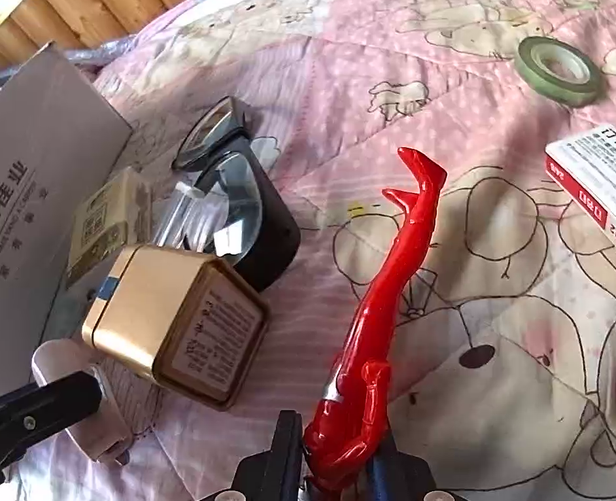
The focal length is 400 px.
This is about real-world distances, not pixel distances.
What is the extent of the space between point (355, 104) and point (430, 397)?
0.544ft

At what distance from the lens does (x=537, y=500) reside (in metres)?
0.09

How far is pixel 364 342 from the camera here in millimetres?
105

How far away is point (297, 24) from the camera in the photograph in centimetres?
32.4

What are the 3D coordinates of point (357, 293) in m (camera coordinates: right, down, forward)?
(0.019, 0.016, 0.151)

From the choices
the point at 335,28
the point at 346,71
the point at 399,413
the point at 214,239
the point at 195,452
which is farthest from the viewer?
the point at 335,28

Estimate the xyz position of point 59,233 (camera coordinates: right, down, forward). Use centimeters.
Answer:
(-18.3, -2.0, 25.8)

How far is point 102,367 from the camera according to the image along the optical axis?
0.16 metres

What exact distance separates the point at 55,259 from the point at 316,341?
219 mm

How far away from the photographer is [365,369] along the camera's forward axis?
0.322 feet

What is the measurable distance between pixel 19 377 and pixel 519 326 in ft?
0.94

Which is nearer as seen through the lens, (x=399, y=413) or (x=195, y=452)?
(x=399, y=413)

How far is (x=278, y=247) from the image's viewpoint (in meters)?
0.17

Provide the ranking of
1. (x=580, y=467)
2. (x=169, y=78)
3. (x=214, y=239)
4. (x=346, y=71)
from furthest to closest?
(x=169, y=78)
(x=346, y=71)
(x=214, y=239)
(x=580, y=467)

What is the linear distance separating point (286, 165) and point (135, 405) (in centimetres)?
14.1

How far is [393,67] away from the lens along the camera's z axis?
0.23 m

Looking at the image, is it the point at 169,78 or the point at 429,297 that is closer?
the point at 429,297

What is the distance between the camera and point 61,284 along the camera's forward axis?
254mm

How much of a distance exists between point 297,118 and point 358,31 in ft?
0.35

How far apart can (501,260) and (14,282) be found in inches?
11.04

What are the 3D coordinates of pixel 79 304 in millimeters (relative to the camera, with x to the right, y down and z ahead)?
(-149, 29, 230)

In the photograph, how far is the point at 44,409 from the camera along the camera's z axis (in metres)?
0.12

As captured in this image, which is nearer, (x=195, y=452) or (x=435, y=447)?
(x=435, y=447)
